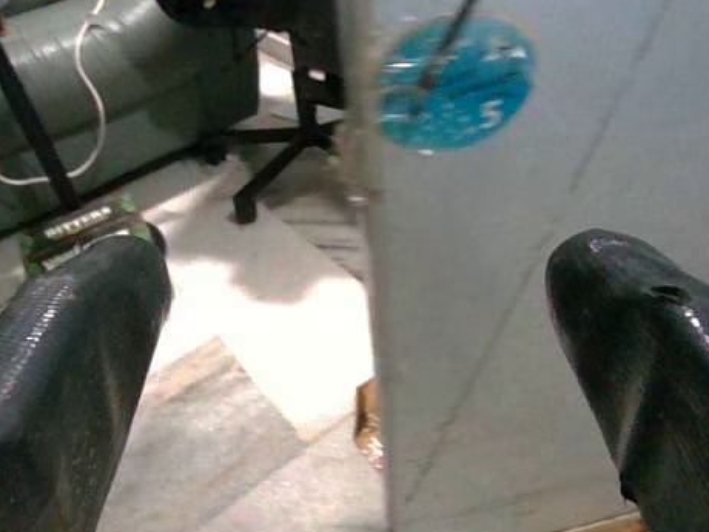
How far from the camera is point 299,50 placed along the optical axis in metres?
1.148

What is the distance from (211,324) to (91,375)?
1.137 m

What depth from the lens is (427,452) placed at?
0.498m

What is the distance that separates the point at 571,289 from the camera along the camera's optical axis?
3.79 inches

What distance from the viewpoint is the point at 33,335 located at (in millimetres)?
66

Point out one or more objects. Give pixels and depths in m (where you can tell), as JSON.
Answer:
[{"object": "blue round sticker", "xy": [453, 79], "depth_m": 0.295}, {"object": "green sofa", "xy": [68, 33]}]

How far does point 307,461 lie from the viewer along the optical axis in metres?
0.948

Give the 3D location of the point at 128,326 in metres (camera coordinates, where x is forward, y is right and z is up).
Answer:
(0.082, -0.030, -0.008)

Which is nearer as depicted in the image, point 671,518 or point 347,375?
point 671,518

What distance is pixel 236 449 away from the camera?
968mm

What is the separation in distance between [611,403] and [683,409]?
0.016 m

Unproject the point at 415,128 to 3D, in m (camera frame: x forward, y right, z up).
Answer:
(0.307, 0.029, 0.068)

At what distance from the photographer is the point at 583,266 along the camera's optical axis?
94 mm

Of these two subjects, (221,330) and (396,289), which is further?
(221,330)

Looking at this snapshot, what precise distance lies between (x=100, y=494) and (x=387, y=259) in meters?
0.290

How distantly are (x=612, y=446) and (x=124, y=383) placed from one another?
0.066 meters

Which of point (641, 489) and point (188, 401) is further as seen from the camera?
point (188, 401)

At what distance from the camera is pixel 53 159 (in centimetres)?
112.3
